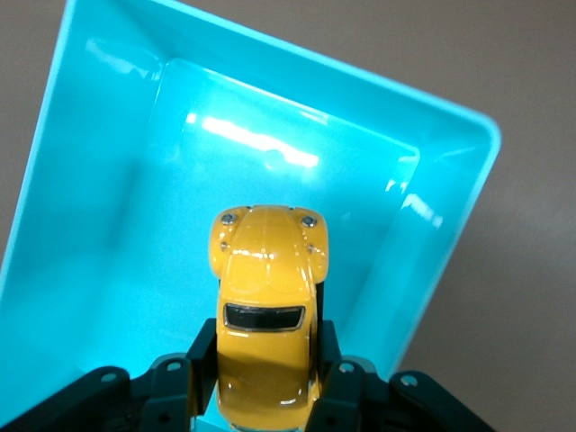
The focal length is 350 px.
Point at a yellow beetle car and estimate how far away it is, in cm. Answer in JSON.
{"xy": [268, 249], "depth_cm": 13.1}
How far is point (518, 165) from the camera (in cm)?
27.2
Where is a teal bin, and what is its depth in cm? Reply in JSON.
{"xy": [181, 114], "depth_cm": 28.5}
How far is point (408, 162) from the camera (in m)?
0.28
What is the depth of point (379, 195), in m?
0.28
